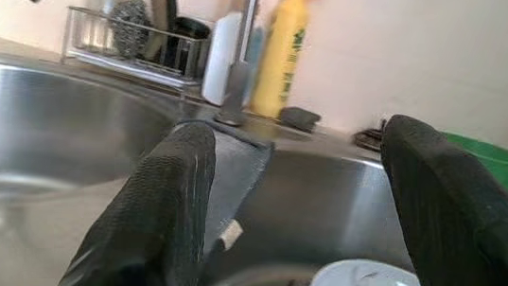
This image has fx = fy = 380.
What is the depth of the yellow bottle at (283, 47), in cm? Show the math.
Actual size ≈ 4.9 cm
Edges: (267, 42), (298, 53)
Size in the image = √((298 − 267)² + (53 − 42)²) = 33 px
Depth = focal length × actual size ÷ size in the image = 380 × 4.9 ÷ 33 = 56.4 cm
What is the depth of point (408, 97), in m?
0.565
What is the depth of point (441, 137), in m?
0.084
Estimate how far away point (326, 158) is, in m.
0.468
